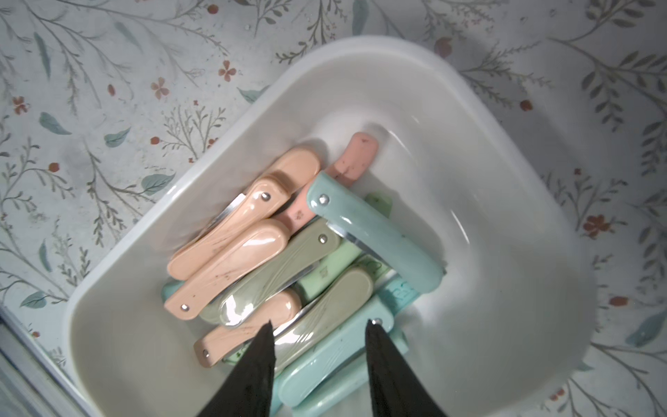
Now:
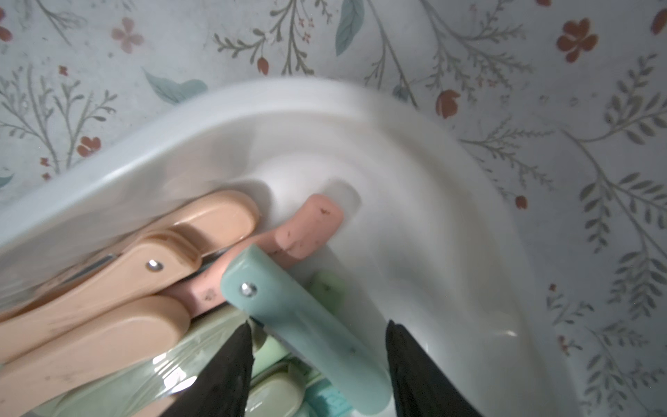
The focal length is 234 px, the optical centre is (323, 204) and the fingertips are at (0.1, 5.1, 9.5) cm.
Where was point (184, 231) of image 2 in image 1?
[279, 175]
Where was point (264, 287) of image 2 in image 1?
[333, 196]
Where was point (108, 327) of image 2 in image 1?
[246, 239]
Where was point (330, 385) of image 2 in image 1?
[394, 279]
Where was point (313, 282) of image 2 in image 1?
[366, 198]
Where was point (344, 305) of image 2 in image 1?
[393, 214]
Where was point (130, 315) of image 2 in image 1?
[257, 230]
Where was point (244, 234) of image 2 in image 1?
[314, 173]
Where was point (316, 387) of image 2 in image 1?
[383, 284]
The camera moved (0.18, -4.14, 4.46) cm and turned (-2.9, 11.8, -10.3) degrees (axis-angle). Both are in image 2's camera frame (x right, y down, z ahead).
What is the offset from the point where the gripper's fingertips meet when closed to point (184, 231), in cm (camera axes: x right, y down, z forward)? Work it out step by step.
In image 1: (279, 175)
Lens distortion: small
Corrected for the turn = (279, 175) rotated by (2.9, -11.8, 10.3) degrees = (234, 148)
Shift in y = 148 - 231 = -83 px
Pixels from centre = 148 - 204 = -56 px
Depth = (focal length * move down - pixels from centre * move ahead) / shift = (234 * (-4.14) - (-56) * 4.46) / (-83) = (-968.76 - (-249.76)) / (-83) = -719 / (-83) = 8.7 cm
Right of the camera = (x - centre x) * depth / focal length = (184 - 323) * 8.7 / 234 = -5.2 cm
Down from the camera = (y - centre y) * depth / focal length = (231 - 204) * 8.7 / 234 = 1.0 cm
Offset = (right, down, depth) - fingertips = (-5.2, 1.0, 8.7) - (0.1, 5.1, 9.5) = (-5.3, -4.1, -0.8) cm
Between the fingers? no
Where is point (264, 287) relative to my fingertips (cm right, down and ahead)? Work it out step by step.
In image 1: (333, 196)
Lens distortion: small
Corrected for the turn = (333, 196) rotated by (2.9, -11.8, 10.3) degrees = (287, 182)
Shift in y = 182 - 287 = -105 px
Pixels from centre = 182 - 204 = -22 px
Depth = (focal length * move down - pixels from centre * move ahead) / shift = (234 * (-4.14) - (-22) * 4.46) / (-105) = (-968.76 - (-98.12)) / (-105) = -870.64 / (-105) = 8.3 cm
Right of the camera ~ -2.1 cm
Down from the camera ~ 2.7 cm
Offset = (right, down, depth) - fingertips = (-2.1, 2.7, 8.3) - (0.1, 5.1, 9.5) = (-2.2, -2.4, -1.2) cm
Between the fingers? no
